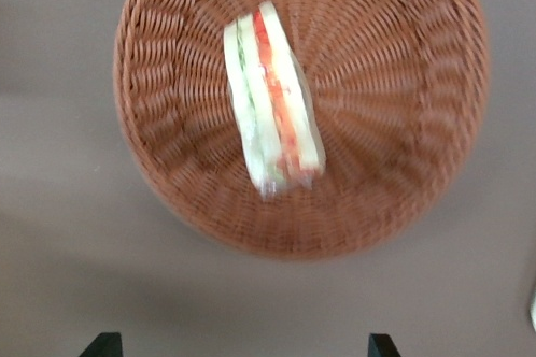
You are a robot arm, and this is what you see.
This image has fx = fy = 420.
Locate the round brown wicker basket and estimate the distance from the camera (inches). (x=406, y=82), 14.2 in
